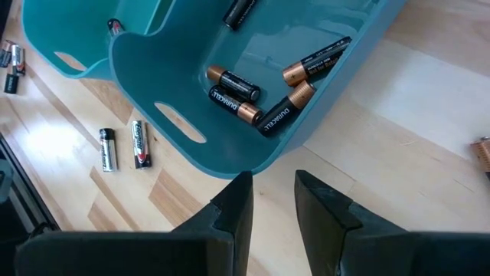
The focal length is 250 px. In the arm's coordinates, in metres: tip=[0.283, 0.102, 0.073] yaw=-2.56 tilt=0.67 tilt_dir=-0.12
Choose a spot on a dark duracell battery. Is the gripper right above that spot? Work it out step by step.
Dark duracell battery: at (320, 61)
Spot straight below the gripper: (319, 172)
Error right in the picture ≈ 0.006 m
Error up in the picture ≈ 0.074 m
Picture right, in the arm's axes = (cos(yaw), sin(yaw)) = (cos(-2.56), sin(-2.56)) = (-0.836, -0.549)
Picture up, in the arm's axes = (-sin(yaw), cos(yaw)) = (0.549, -0.836)
Move = error right × picture right + error up × picture up = 0.006 × (-0.836, -0.549) + 0.074 × (0.549, -0.836) = (0.036, -0.065) m
New position = tip + move = (0.283, 0.102) + (0.036, -0.065) = (0.319, 0.037) m
Length of the move = √(0.036² + (-0.065)²) = 0.074 m
Lined up (within 0.02 m)? 0.074 ≥ 0.02, so no
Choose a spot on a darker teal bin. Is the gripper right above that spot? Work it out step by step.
Darker teal bin: at (289, 27)
Spot straight below the gripper: (319, 172)
Error right in the picture ≈ -0.019 m
Error up in the picture ≈ 0.107 m
Picture right, in the arm's axes = (cos(yaw), sin(yaw)) = (cos(-2.56), sin(-2.56)) = (-0.836, -0.549)
Picture up, in the arm's axes = (-sin(yaw), cos(yaw)) = (0.549, -0.836)
Move = error right × picture right + error up × picture up = -0.019 × (-0.836, -0.549) + 0.107 × (0.549, -0.836) = (0.075, -0.079) m
New position = tip + move = (0.283, 0.102) + (0.075, -0.079) = (0.358, 0.023) m
Length of the move = √(0.075² + (-0.079)²) = 0.109 m
Lined up (within 0.02 m)? 0.109 ≥ 0.02, so no
